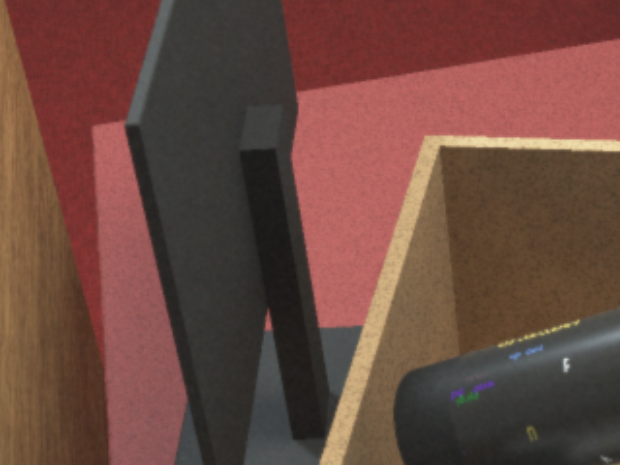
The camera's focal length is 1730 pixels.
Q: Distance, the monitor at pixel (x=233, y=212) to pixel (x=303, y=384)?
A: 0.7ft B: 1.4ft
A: A
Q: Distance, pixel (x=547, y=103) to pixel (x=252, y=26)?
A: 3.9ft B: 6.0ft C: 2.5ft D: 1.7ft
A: D
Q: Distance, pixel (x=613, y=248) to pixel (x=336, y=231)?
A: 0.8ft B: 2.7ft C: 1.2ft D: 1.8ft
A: C
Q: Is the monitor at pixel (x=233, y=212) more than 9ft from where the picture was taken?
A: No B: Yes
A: A
